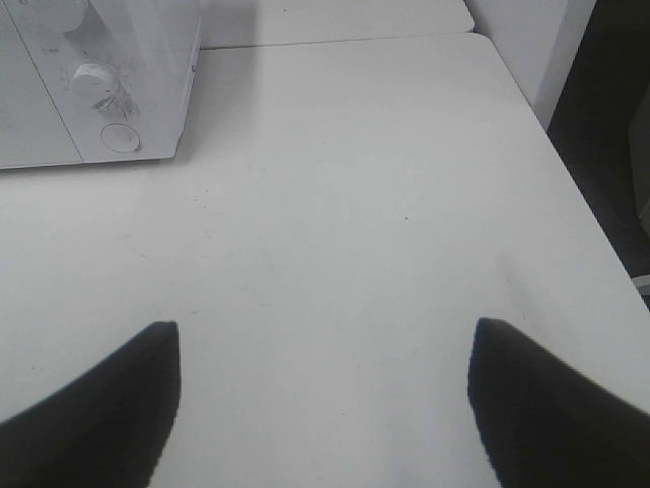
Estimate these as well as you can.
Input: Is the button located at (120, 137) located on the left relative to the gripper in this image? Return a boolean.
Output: True
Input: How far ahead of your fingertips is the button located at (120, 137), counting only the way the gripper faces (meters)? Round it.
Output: Approx. 0.40m.
